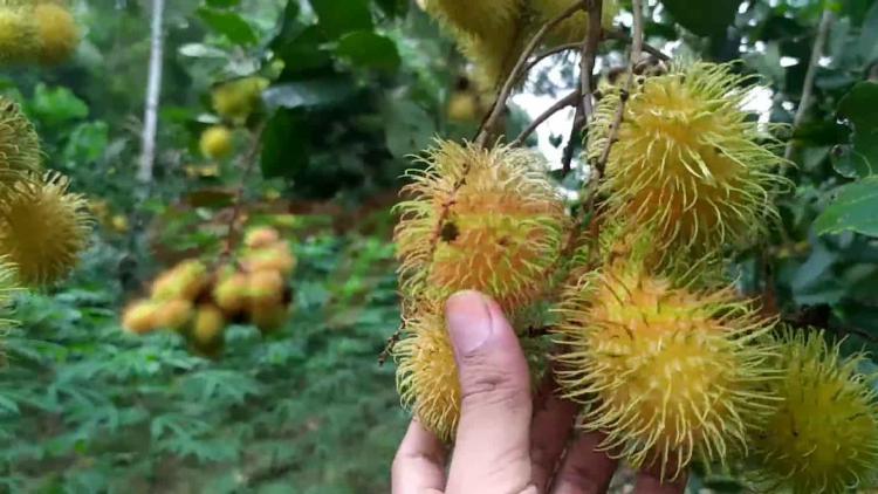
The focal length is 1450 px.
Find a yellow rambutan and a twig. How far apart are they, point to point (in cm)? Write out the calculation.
Yellow rambutan: at (662, 365), depth ≈ 39.1 cm
Twig: at (810, 77), depth ≈ 56.3 cm
Gap across the image ≈ 12.9 cm
Depth gap = 56.3 - 39.1 = 17.2 cm
Straight-line distance = √(gap across the image² + depth gap²) = √(12.9² + 17.2²) = 21.5 cm
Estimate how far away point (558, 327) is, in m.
0.407
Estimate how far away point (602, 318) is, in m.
0.397
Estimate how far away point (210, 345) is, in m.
0.581
